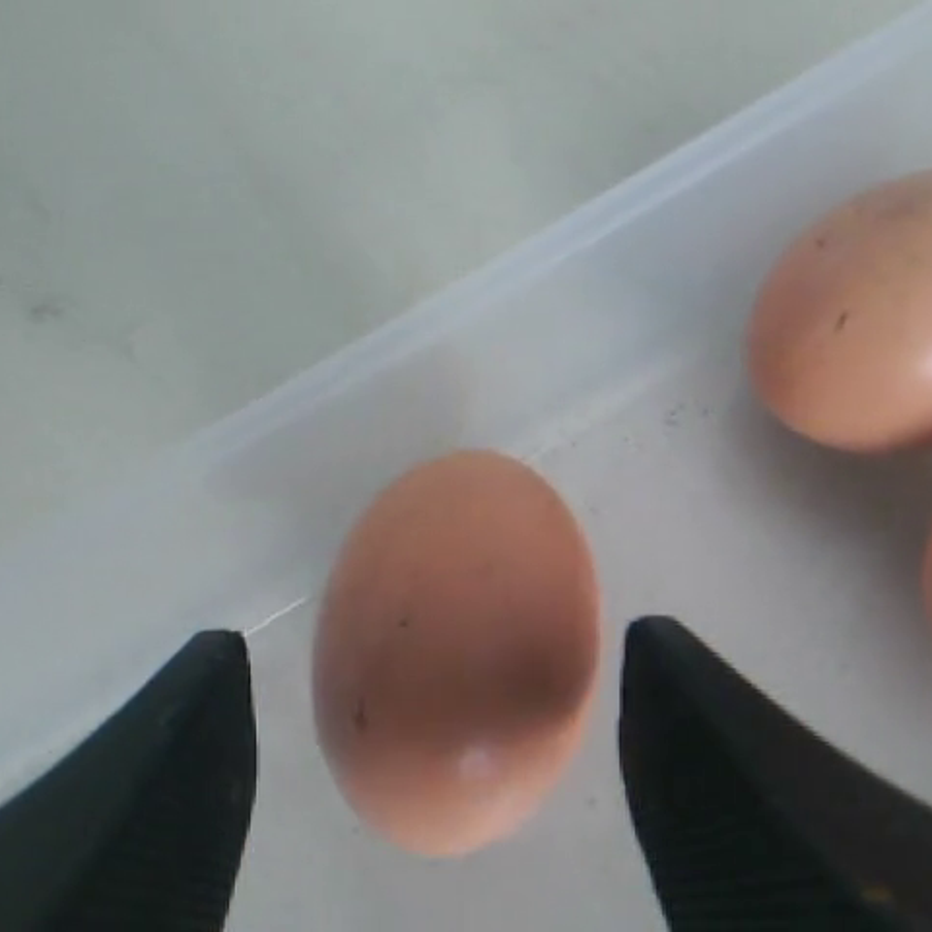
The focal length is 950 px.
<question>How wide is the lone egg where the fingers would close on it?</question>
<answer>3.9cm</answer>
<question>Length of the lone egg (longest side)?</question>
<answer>5.6cm</answer>
